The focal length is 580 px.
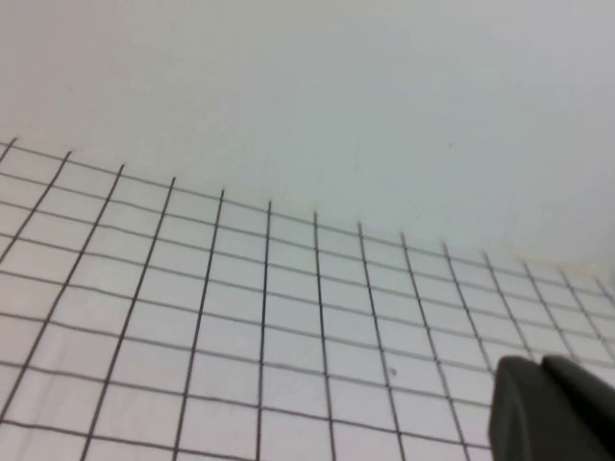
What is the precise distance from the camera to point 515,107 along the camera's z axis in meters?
0.559

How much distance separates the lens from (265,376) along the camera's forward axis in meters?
0.426

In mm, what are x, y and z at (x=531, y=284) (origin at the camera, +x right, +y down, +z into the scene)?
(255, 53, 642)

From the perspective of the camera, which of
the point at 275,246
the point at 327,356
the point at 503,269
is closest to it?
the point at 327,356

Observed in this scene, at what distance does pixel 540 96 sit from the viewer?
0.554 meters

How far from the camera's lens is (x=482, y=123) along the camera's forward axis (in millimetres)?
568

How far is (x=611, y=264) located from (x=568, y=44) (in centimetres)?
29.1

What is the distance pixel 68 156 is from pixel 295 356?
0.297m

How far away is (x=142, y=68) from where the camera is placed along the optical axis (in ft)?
1.709

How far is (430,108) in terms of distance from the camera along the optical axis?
1.823ft

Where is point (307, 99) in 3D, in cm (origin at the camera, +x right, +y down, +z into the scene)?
(0.8, -12.9, 54.5)

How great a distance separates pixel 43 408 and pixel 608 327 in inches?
21.69

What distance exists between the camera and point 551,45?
52.5 centimetres

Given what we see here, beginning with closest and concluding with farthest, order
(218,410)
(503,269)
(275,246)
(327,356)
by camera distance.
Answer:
(218,410) → (327,356) → (275,246) → (503,269)

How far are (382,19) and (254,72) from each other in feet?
0.399

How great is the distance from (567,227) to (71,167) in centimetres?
52.5

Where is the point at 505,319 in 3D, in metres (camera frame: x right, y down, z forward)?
(0.203, 0.081, 0.576)

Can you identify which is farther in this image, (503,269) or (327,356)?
(503,269)

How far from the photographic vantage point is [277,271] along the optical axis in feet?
1.724

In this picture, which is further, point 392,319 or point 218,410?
point 392,319

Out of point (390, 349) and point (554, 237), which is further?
point (554, 237)

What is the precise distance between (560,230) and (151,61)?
18.47 inches

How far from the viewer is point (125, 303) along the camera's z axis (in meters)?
0.440
